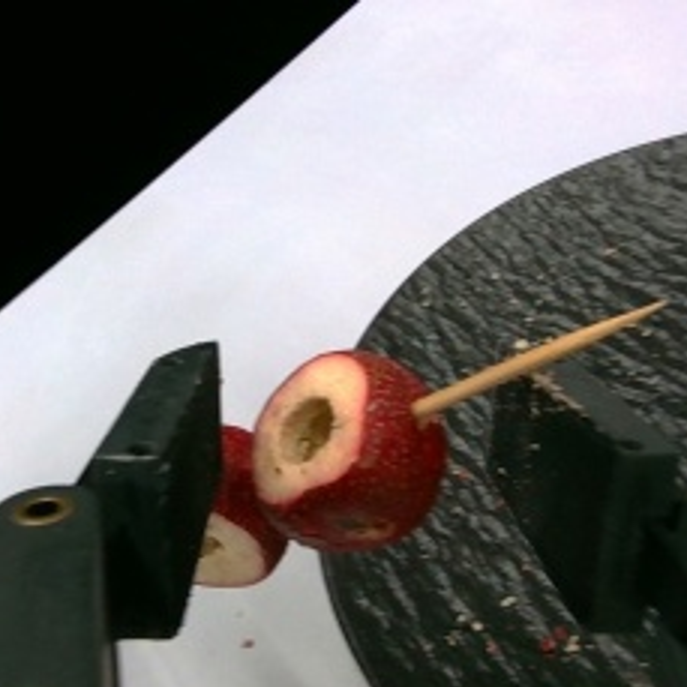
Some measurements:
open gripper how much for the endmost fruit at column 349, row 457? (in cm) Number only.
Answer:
2.8
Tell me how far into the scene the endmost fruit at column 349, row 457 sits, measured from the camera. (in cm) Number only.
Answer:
8.5
